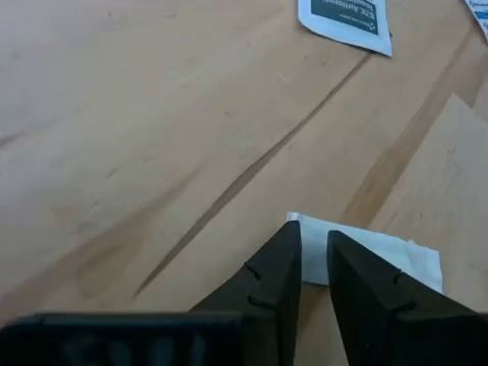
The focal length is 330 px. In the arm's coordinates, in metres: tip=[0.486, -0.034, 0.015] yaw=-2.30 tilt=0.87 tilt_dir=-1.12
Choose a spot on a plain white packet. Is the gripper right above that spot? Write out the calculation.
Plain white packet: pixel (400, 255)
Going straight down, the gripper lands at: (311, 243)
Offset right in the picture: about 0.036 m
Offset up in the picture: about -0.001 m
Picture right, in the arm's axes = (cos(yaw), sin(yaw)) = (cos(-2.30), sin(-2.30)) = (-0.666, -0.746)
Picture up, in the arm's axes = (-sin(yaw), cos(yaw)) = (0.746, -0.666)
Move = offset right * picture right + offset up * picture up = 0.036 * (-0.666, -0.746) + (-0.001) * (0.746, -0.666) = (-0.025, -0.026) m
Target = tip + move = (0.486, -0.034) + (-0.025, -0.026) = (0.461, -0.060) m
Length of the move = sqrt((-0.025)^2 + (-0.026)^2) = 0.036 m
Lined up (within 0.02 m)? 0.036 >= 0.02, so no
